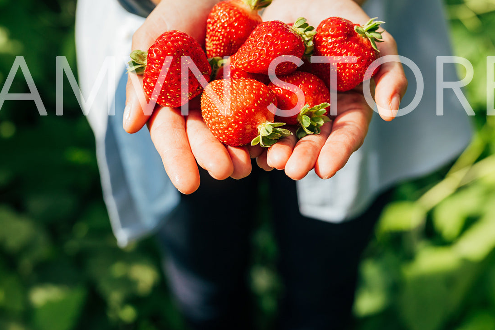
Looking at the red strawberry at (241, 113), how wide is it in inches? 1.6 inches
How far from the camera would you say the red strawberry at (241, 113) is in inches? 14.9 inches
